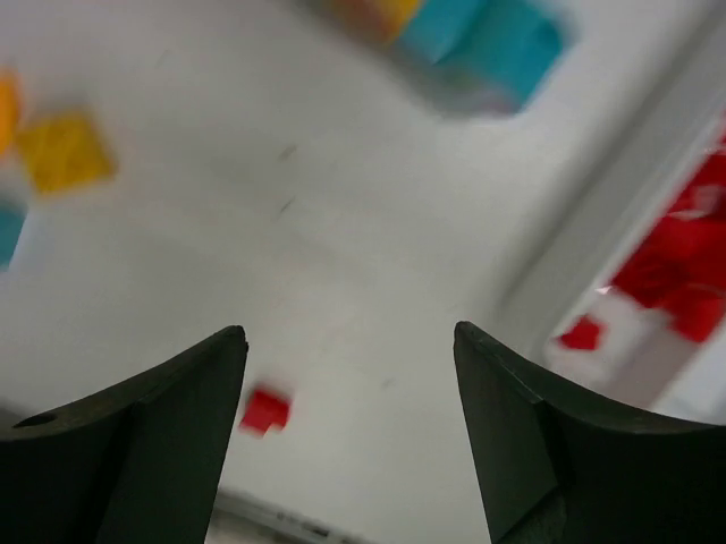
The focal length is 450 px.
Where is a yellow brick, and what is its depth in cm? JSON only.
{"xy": [61, 150], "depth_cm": 20.7}
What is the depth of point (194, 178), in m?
0.227
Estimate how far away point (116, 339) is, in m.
0.250
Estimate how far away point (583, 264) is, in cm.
20.4
